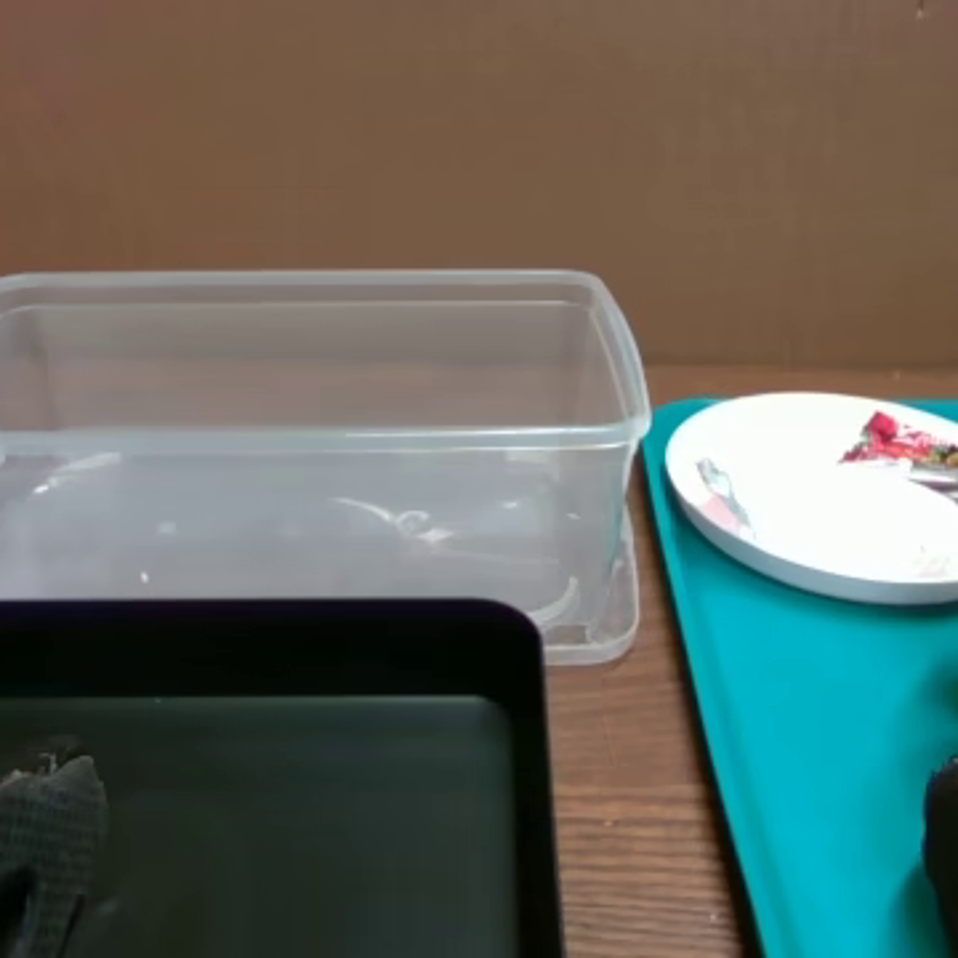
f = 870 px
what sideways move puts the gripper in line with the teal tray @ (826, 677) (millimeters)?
121 mm to the right
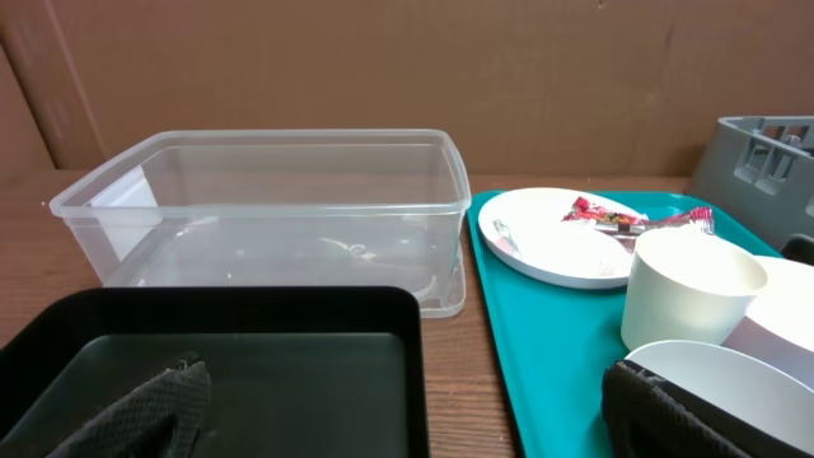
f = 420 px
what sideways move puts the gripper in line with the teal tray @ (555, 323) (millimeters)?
121 mm to the right
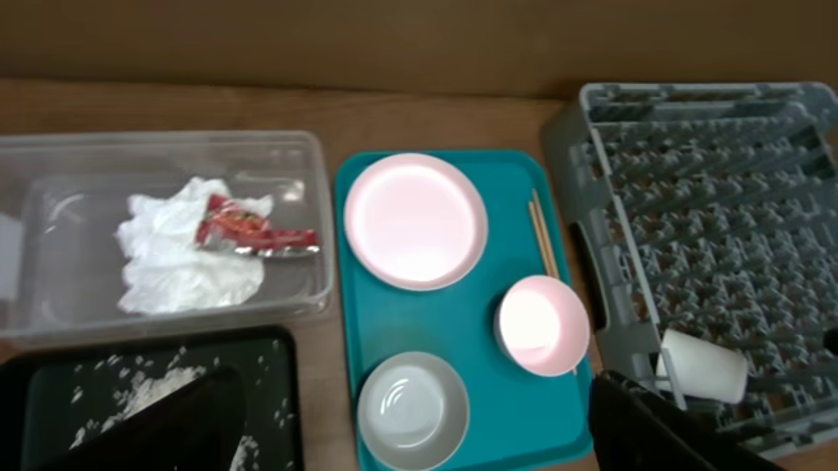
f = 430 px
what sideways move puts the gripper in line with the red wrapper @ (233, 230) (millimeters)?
211 mm to the left
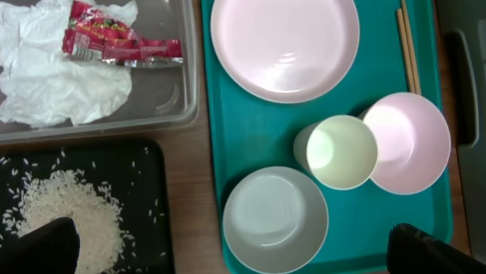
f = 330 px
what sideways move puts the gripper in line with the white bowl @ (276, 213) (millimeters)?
53 mm to the right
